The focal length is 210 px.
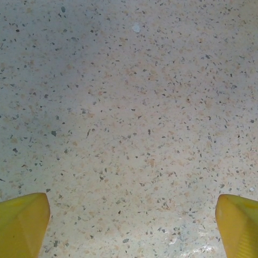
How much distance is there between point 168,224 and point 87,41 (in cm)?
15.9

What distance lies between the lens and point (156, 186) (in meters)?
0.16

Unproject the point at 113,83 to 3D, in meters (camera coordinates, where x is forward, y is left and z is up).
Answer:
(0.171, 0.012, 0.037)

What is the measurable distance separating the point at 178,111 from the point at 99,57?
0.08 meters

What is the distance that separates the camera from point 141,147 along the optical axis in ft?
0.54

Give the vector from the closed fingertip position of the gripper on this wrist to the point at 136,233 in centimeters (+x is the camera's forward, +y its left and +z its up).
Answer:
(5.8, -0.4, -4.2)

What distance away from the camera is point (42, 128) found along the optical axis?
151 mm

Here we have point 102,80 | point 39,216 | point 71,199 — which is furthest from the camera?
point 102,80

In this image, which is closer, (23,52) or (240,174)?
(23,52)

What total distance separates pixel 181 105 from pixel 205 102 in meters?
0.02

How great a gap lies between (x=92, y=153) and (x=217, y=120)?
0.11 meters

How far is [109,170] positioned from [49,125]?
5.4 cm

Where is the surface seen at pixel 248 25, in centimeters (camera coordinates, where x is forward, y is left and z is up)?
(22.1, -12.7, 11.1)

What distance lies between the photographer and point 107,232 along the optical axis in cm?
14.7

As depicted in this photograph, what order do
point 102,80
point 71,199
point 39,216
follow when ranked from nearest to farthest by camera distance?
point 39,216, point 71,199, point 102,80

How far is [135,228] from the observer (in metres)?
0.15

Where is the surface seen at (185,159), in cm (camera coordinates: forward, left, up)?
(17.2, -4.7, -2.5)

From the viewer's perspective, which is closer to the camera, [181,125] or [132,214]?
[132,214]

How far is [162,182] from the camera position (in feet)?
0.54

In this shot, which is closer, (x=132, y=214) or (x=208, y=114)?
(x=132, y=214)

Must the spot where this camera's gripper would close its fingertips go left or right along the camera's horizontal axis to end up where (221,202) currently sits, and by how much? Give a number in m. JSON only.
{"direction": "right", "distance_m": 0.038}

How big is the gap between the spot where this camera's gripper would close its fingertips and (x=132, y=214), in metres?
0.07

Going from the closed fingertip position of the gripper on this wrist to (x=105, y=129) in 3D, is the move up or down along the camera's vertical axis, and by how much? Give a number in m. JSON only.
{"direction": "up", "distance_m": 0.034}

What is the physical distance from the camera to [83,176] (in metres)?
0.15

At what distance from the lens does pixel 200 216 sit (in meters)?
0.17

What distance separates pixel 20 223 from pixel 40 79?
11.4cm

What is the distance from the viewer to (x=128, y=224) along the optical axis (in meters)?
0.15
